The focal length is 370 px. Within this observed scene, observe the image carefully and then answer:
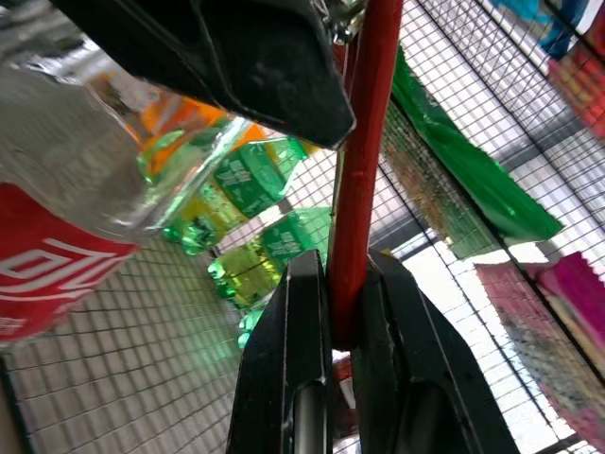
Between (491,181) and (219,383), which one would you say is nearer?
(491,181)

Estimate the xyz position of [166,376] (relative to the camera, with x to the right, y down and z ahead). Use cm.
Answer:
(-7.9, 9.0, 22.2)

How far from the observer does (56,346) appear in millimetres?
165

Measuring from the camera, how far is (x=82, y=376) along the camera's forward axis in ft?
0.559

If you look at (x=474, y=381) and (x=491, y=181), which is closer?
(x=474, y=381)

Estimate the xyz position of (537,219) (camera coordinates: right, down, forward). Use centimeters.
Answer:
(11.0, -0.3, 17.0)

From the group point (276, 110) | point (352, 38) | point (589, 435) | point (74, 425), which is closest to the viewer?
point (276, 110)

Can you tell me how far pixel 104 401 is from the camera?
0.173m

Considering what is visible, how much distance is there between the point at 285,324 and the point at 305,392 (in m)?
0.013

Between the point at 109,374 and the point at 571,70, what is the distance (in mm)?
384

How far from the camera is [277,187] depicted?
319 millimetres

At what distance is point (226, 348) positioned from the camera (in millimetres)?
308

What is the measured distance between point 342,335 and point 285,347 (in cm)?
1.7

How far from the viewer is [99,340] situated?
19.1 centimetres

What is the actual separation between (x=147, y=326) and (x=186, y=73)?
0.683 ft

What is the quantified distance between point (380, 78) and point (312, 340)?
0.051 metres

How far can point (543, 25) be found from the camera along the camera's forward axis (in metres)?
0.301

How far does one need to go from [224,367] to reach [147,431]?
104 millimetres

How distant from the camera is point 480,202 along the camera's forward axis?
0.616 feet

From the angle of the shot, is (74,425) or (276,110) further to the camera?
(74,425)

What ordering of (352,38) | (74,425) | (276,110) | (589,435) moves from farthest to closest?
1. (589,435)
2. (74,425)
3. (352,38)
4. (276,110)

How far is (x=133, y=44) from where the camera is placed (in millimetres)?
57

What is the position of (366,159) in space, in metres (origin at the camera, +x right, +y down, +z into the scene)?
(0.014, -0.013, 0.075)
